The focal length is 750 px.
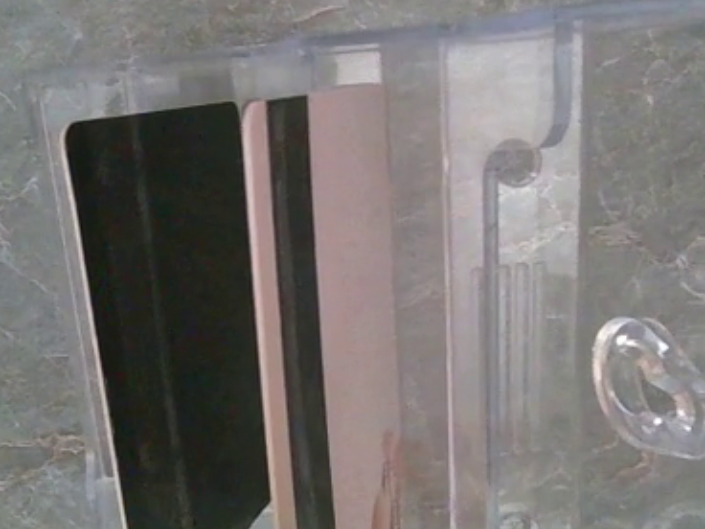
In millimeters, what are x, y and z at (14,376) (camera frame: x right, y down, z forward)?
(-82, 27, 177)

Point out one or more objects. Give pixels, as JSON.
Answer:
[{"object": "dark card", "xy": [171, 336]}, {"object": "pinkish card", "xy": [353, 296]}]

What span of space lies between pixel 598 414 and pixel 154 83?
0.141 meters

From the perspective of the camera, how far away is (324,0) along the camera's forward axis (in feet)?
0.544

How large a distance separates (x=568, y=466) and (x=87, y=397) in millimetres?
128

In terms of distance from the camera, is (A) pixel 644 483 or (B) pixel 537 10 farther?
(A) pixel 644 483

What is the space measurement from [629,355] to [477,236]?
5.4cm

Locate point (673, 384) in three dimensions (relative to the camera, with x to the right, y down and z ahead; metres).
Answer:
(0.085, 0.032, 0.202)

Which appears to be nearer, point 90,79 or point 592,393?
point 90,79

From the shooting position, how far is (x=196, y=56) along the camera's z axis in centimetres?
16.5

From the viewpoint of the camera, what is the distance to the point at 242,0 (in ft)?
0.537

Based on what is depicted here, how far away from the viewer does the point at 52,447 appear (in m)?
0.182

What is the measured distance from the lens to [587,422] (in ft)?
0.663

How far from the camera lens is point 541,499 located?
0.206m

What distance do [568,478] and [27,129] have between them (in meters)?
0.164

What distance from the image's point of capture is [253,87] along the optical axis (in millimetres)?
168

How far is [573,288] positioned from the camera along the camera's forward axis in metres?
0.192

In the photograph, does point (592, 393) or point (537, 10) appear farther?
point (592, 393)
